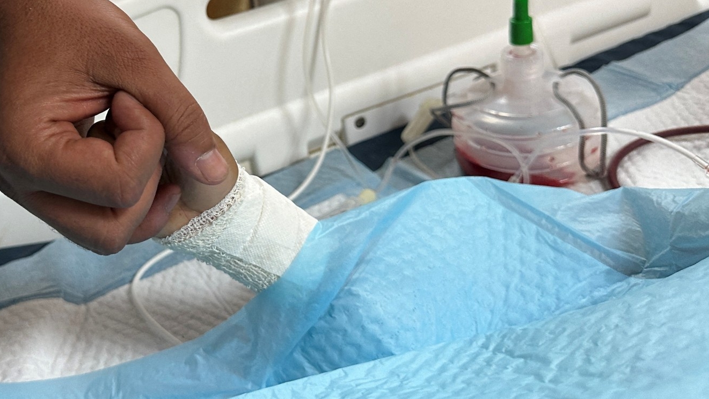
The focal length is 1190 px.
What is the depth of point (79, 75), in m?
0.83
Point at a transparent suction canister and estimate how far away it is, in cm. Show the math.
Position in the image: (526, 122)
Opposite edges: (445, 101), (600, 142)
Size in the image = sqrt((600 - 445)^2 + (142 - 101)^2) = 160 px
True size ≈ 16.0 cm
Distance = focal length * true size / size in the image = 1190 * 16.0 / 160 = 119.0 cm
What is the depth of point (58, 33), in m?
0.83
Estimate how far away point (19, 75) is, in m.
0.83
